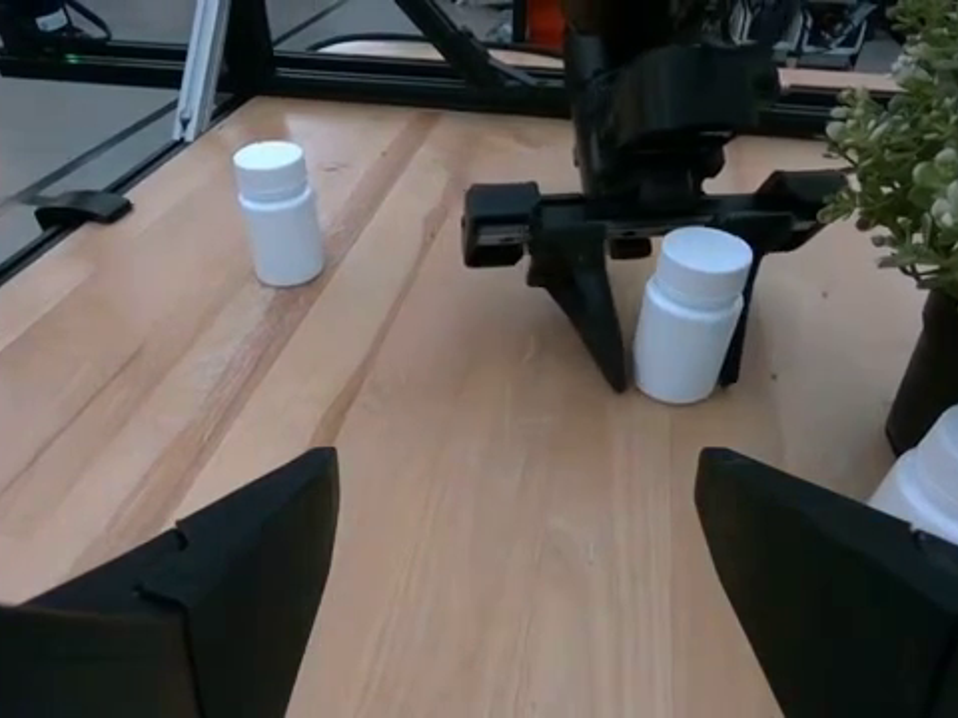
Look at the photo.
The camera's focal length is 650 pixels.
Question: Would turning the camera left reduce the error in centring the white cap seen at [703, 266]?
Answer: No.

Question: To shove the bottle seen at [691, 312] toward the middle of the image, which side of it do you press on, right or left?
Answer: Right.

